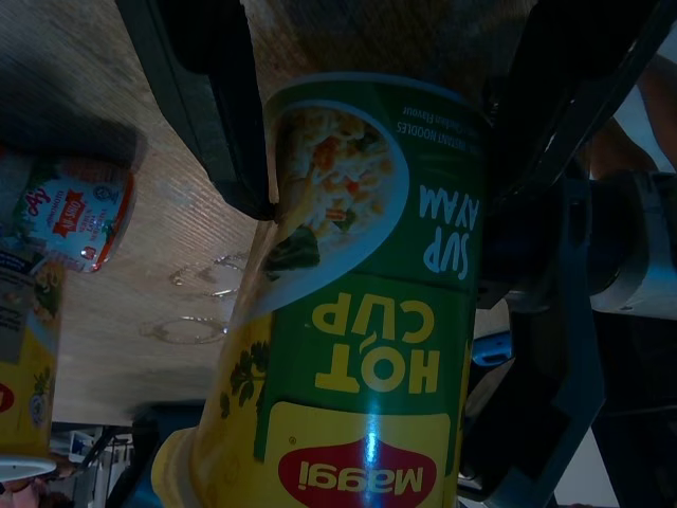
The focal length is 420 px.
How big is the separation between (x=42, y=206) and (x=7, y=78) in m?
0.041

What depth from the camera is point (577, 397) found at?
10.7 cm

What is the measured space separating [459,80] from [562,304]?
0.290 feet

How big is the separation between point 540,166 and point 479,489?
0.269ft

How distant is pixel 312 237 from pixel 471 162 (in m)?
0.039

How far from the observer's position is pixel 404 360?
0.081 metres

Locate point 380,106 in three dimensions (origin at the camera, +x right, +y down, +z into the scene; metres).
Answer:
(0.009, -0.033, 0.089)

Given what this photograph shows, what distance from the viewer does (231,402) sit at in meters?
0.088

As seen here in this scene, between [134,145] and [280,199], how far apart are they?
99mm

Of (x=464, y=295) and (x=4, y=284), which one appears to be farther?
(x=4, y=284)

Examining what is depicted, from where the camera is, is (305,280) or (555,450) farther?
(555,450)

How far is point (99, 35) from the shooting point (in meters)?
0.122

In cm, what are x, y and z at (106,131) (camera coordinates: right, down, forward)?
(-8.7, -4.9, 15.4)

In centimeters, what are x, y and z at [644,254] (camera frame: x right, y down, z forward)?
(10.0, -0.3, 13.6)

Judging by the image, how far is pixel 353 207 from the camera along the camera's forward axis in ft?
0.277

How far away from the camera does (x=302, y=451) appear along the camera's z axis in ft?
0.254

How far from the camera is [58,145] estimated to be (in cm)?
15.7

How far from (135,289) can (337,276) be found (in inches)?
7.36

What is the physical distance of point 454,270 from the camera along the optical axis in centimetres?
8.8

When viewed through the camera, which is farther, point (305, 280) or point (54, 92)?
point (54, 92)

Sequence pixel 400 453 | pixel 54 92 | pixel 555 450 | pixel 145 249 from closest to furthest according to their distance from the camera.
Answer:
1. pixel 400 453
2. pixel 555 450
3. pixel 54 92
4. pixel 145 249

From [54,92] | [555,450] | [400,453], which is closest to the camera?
[400,453]

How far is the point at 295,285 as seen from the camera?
8.4 centimetres
